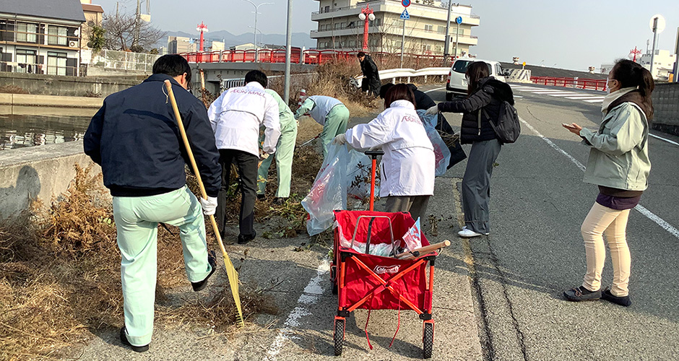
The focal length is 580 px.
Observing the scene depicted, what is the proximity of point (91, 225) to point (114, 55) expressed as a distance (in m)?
43.7

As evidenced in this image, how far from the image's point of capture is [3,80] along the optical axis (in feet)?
109

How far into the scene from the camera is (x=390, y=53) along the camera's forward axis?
3092 cm

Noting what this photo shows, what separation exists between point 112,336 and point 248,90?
10.3 ft

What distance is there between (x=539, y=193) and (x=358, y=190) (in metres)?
3.87

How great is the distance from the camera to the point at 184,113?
362 centimetres

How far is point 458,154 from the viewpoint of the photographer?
6.76 m

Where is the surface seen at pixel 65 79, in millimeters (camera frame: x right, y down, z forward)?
(-16786, -6170, 35406)

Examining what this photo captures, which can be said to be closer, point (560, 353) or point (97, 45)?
point (560, 353)

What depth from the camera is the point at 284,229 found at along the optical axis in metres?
6.54

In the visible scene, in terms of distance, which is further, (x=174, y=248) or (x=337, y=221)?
(x=174, y=248)

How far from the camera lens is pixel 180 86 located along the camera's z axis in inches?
150

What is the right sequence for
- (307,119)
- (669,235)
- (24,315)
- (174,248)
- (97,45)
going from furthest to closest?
(97,45), (307,119), (669,235), (174,248), (24,315)

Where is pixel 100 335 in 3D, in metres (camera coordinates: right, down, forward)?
(-1.62, 1.05, 3.92)

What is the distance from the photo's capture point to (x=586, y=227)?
480cm

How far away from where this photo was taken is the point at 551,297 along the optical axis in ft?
16.3

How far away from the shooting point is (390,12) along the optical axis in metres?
78.0

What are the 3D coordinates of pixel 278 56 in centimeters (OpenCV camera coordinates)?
(-371, -753, 3516)

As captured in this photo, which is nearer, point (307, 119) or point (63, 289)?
point (63, 289)

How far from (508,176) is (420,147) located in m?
5.50

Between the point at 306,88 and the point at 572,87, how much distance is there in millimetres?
28578

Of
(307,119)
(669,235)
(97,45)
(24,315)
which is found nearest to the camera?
(24,315)

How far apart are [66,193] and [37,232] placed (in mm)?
639
